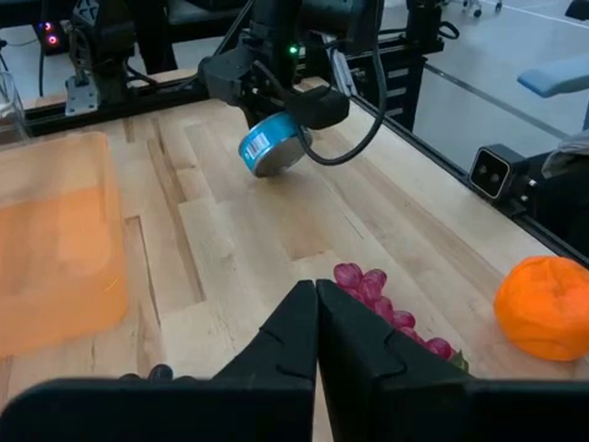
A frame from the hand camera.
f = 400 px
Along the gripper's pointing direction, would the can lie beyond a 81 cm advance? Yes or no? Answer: no
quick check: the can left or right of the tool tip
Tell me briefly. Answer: From what I can see, left.
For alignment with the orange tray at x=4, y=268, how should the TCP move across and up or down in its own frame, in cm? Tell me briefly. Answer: You'd move 29.5 cm left and 12.5 cm down.
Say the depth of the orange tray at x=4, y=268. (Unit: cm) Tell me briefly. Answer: Somewhere near 40.6 cm.
